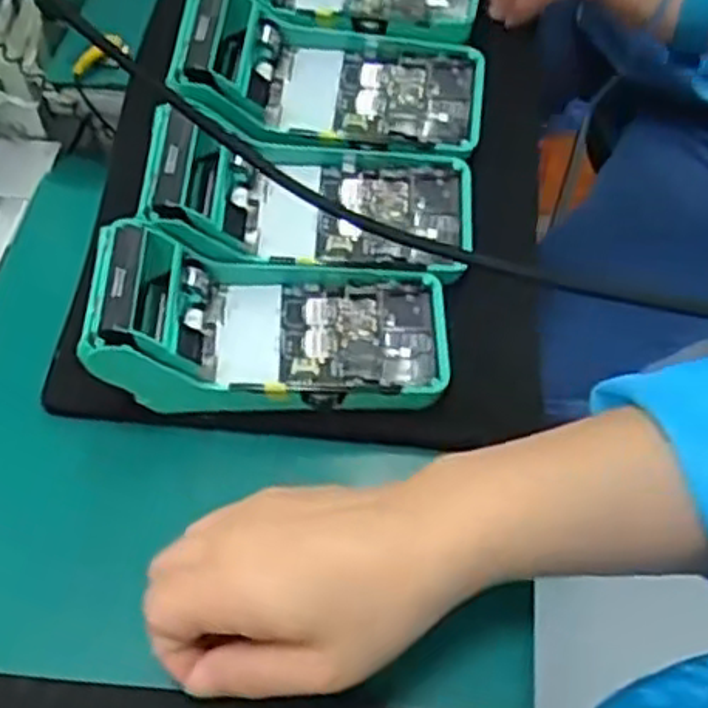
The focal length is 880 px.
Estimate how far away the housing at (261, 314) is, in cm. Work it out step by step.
Edge pixels: (85, 304), (450, 375)
Real size ≈ 18.7 cm
Size in the image = √((450 − 85)² + (375 − 304)²) = 372 px
Distance from the camera = focal length × real size ÷ size in the image = 880 × 18.7 ÷ 372 = 44.2 cm
